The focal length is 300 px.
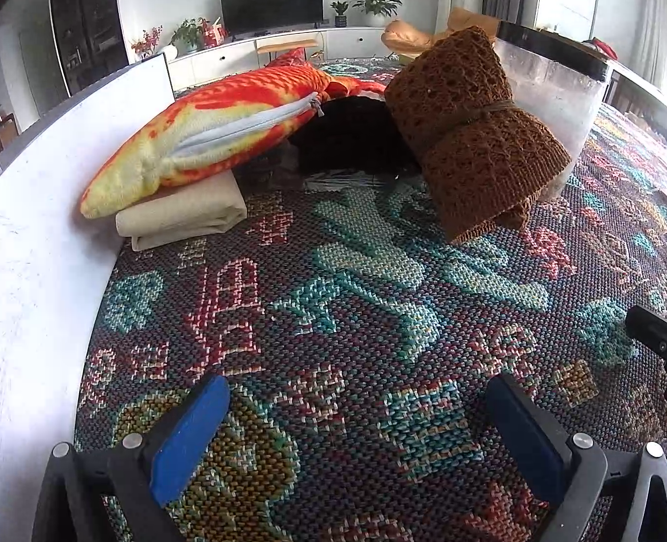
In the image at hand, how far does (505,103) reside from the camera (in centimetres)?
11.8

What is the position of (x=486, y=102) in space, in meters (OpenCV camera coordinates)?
(0.073, -0.084, 0.118)

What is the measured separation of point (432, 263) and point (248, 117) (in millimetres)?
114

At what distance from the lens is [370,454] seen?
0.296 feet

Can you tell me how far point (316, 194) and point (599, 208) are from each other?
226mm

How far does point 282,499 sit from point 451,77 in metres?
0.19

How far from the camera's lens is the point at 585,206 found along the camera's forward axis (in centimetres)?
17.3

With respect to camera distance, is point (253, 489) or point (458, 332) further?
point (458, 332)

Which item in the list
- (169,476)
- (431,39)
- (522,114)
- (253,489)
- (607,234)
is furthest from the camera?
(431,39)

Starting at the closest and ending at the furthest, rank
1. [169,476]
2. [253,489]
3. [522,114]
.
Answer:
1. [169,476]
2. [253,489]
3. [522,114]

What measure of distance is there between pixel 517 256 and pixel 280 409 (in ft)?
0.46

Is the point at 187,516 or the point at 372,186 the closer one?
the point at 187,516

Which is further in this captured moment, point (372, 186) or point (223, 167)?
point (372, 186)

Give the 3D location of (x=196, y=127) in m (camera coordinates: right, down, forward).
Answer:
(-0.063, -0.066, 0.117)

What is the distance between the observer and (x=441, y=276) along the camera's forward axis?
13.7cm

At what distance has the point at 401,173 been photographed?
0.19m

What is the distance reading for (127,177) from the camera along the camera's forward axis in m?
0.11

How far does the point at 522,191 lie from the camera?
111 millimetres

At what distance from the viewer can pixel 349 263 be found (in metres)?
0.14

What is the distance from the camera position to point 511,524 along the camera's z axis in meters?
0.06

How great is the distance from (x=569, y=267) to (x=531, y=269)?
1.23 inches

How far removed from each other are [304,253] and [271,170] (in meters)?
0.08

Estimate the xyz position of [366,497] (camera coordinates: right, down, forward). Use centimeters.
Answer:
(1.0, 7.5, 8.0)
